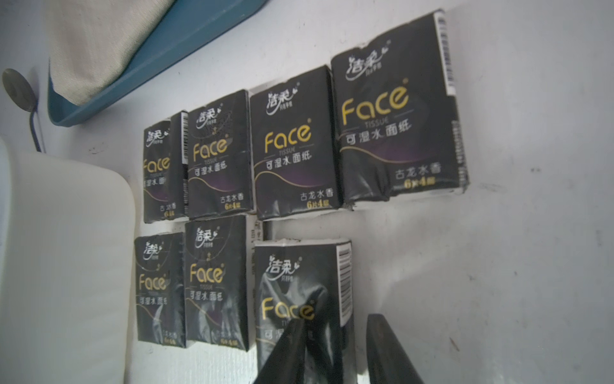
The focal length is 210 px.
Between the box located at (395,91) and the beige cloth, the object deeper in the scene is the beige cloth.
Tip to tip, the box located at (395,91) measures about 6 centimetres.
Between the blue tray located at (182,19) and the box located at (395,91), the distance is 18 centimetres.
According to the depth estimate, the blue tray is 16 centimetres from the camera.
